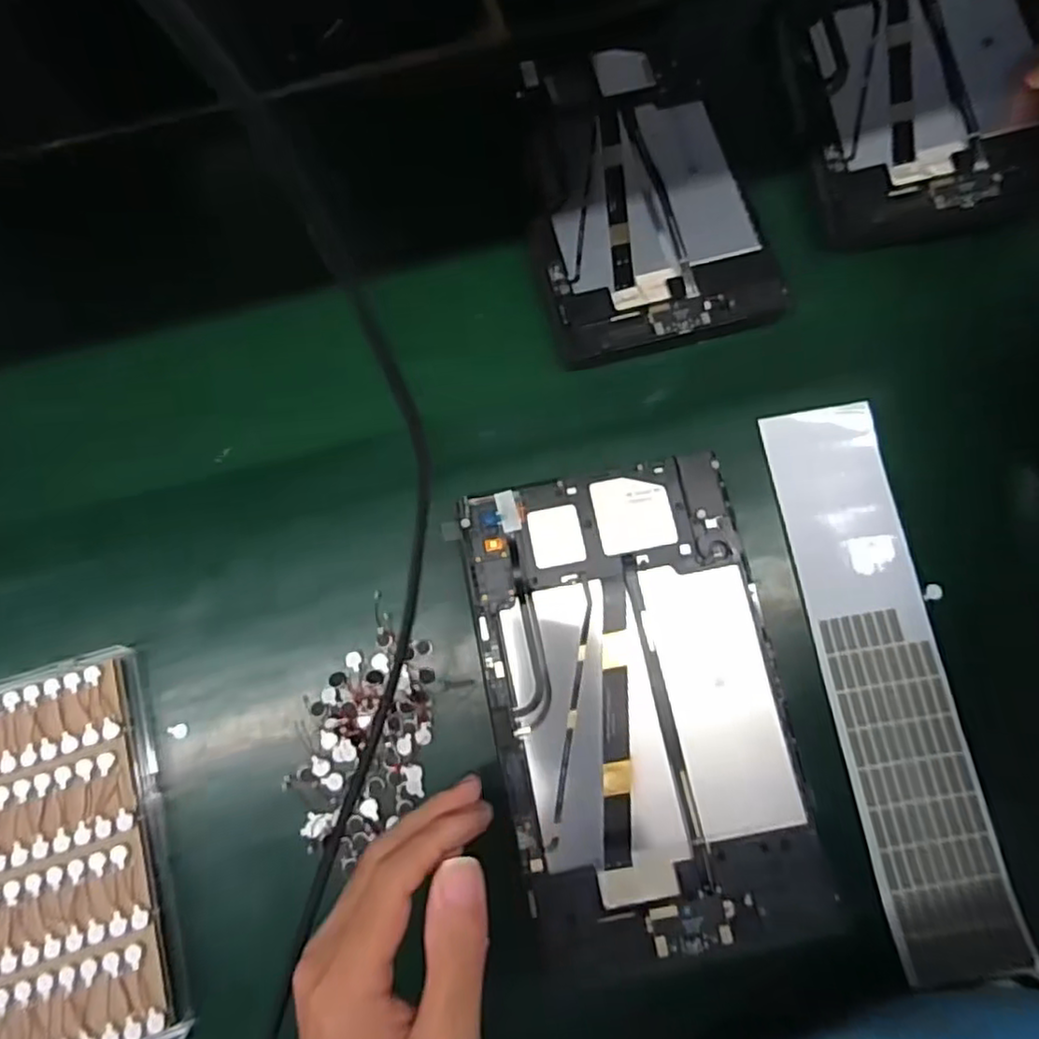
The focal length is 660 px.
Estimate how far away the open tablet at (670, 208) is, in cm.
45.3
